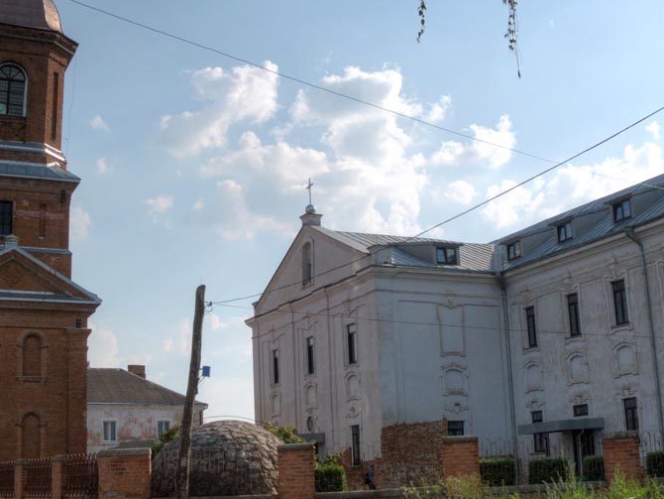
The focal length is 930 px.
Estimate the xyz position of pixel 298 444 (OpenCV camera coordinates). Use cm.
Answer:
(-70, 413, 1976)

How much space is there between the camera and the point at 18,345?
3637cm

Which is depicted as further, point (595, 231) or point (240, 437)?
point (595, 231)

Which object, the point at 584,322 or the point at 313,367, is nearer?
the point at 584,322

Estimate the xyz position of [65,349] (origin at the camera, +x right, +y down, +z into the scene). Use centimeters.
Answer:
(-1055, 396, 3716)

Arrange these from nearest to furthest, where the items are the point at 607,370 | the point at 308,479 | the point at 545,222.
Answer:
the point at 308,479, the point at 607,370, the point at 545,222

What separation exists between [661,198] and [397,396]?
39.8 ft

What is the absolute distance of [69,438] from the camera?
36445 millimetres

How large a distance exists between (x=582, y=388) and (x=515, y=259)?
23.4 feet

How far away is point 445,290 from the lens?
124 ft

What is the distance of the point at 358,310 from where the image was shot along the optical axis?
37.6 meters

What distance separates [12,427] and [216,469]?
17.4 m

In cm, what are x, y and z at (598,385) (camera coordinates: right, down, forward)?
(951, 485, 3313)

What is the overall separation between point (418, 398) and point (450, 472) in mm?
14455

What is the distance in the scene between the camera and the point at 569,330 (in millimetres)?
34975

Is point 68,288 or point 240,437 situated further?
point 68,288

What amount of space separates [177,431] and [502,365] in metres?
16.5

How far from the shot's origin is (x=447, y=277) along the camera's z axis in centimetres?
3764

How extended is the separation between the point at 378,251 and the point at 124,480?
1936cm

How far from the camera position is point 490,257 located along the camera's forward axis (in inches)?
1617

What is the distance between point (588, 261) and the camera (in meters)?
34.1

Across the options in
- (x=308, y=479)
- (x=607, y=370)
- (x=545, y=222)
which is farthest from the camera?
(x=545, y=222)

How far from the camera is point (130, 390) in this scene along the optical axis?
6134 centimetres
